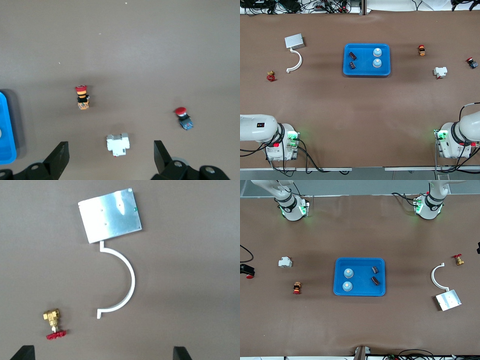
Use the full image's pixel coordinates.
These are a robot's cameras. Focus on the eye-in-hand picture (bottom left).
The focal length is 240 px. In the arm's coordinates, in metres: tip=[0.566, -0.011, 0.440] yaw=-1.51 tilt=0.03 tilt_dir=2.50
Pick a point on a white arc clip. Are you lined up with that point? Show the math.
White arc clip: at (133, 281)
Where the gripper would land: (117, 276)
Gap right in the image ≈ 0.039 m
Gap up in the image ≈ -0.012 m
Image right, in the arm's axes = (cos(yaw), sin(yaw)) = (cos(-1.51), sin(-1.51)) = (0.061, -0.998)
Image up, in the arm's axes = (-sin(yaw), cos(yaw)) = (0.998, 0.061)
Move = gap right × image right + gap up × image up = 0.039 × (0.061, -0.998) + (-0.012) × (0.998, 0.061) = (-0.010, -0.040) m
New position = tip + move = (0.566, -0.011) + (-0.010, -0.040) = (0.556, -0.051) m
Distance to move = √((-0.010)² + (-0.040)²) = 0.041 m
Lined up (within 0.02 m)? 0.041 ≥ 0.02, so no
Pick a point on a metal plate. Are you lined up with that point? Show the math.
Metal plate: at (109, 214)
Where the gripper would land: (117, 276)
Gap right in the image ≈ -0.015 m
Gap up in the image ≈ 0.152 m
Image right, in the arm's axes = (cos(yaw), sin(yaw)) = (cos(-1.51), sin(-1.51)) = (0.061, -0.998)
Image up, in the arm's axes = (-sin(yaw), cos(yaw)) = (0.998, 0.061)
Move = gap right × image right + gap up × image up = -0.015 × (0.061, -0.998) + 0.152 × (0.998, 0.061) = (0.151, 0.024) m
New position = tip + move = (0.566, -0.011) + (0.151, 0.024) = (0.717, 0.013) m
Distance to move = √(0.151² + 0.024²) = 0.153 m
Lined up (within 0.02 m)? 0.153 ≥ 0.02, so no
